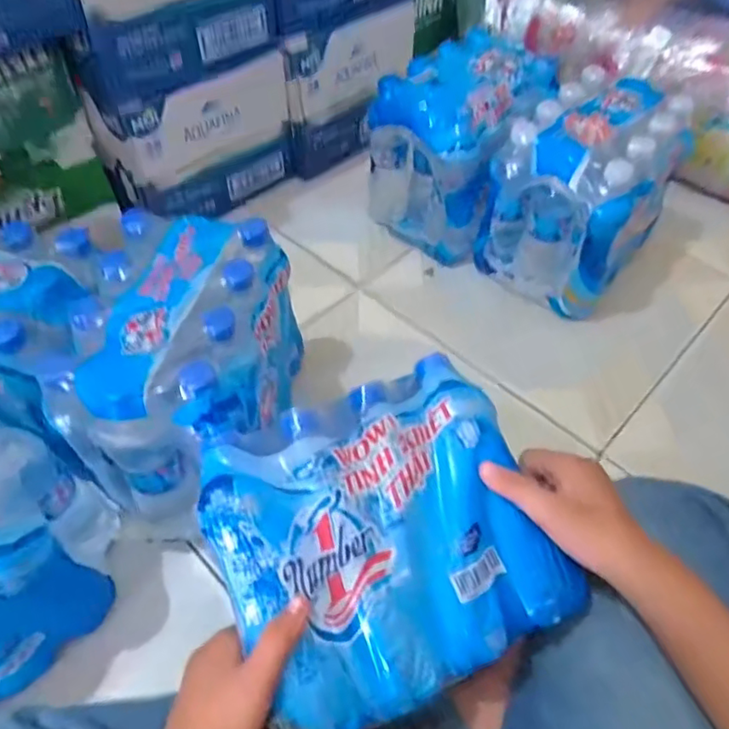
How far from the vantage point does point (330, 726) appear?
379 mm

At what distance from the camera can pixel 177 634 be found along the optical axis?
22.93 inches

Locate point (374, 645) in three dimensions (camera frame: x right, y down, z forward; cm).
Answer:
(0.7, 19.1, 39.5)

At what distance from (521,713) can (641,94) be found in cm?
73.7

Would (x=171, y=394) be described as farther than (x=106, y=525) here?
No

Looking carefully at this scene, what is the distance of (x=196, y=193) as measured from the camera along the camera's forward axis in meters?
0.876

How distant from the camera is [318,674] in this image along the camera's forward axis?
15.13 inches

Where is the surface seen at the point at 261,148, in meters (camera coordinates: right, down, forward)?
(-0.164, -0.343, 0.924)

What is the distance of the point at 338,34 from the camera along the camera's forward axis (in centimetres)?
89.8

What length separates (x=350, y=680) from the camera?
1.289ft

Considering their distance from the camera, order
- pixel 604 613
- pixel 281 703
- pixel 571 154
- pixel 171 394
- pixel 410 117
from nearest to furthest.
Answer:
1. pixel 281 703
2. pixel 604 613
3. pixel 171 394
4. pixel 571 154
5. pixel 410 117

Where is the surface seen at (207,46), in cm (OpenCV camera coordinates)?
(-20.8, -42.0, 76.9)

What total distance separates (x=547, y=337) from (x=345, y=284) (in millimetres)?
308

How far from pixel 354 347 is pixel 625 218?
0.379 m

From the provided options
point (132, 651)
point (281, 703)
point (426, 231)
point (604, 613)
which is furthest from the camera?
point (426, 231)

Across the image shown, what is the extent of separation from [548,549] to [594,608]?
53 millimetres

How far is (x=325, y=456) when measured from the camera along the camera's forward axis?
16.86 inches

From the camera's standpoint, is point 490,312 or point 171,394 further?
point 490,312

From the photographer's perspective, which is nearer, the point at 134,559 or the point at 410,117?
the point at 134,559

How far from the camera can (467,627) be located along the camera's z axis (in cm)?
40.8

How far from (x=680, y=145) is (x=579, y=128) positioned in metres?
0.168

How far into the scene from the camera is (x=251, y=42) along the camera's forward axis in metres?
0.808

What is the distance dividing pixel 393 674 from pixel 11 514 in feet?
0.995
